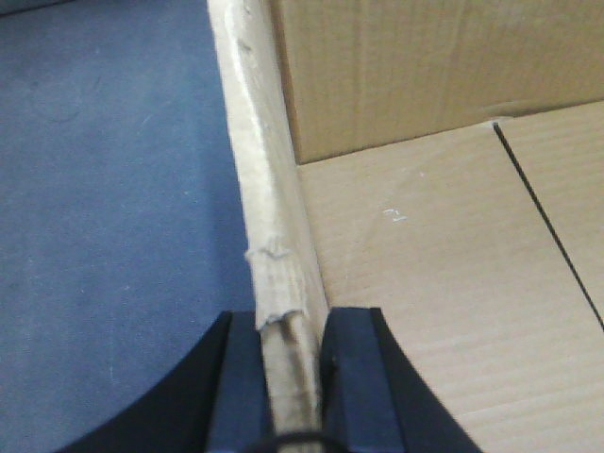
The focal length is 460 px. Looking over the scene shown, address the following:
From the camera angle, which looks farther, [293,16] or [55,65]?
[55,65]

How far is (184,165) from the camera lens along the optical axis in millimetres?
534

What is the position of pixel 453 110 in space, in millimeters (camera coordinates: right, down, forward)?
(110, -65, 317)

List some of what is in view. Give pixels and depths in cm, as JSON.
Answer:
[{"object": "carton", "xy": [279, 217], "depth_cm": 10.3}]

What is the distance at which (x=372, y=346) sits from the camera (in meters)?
0.087

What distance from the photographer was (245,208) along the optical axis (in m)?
0.103

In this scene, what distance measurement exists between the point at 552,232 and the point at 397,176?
0.101 meters

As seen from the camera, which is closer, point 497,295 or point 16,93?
point 497,295

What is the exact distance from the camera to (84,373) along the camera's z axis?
1.423 feet

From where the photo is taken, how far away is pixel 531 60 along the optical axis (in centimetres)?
28.8

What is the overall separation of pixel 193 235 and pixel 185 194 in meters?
0.057

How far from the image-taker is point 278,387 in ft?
0.270

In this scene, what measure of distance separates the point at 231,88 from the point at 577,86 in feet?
0.964

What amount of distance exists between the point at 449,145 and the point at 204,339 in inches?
10.98

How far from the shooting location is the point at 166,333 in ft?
1.449

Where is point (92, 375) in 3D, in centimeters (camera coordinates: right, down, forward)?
(-18.2, 15.5, 43.2)

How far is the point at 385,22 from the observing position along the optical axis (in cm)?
23.8

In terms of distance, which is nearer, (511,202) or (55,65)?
(511,202)
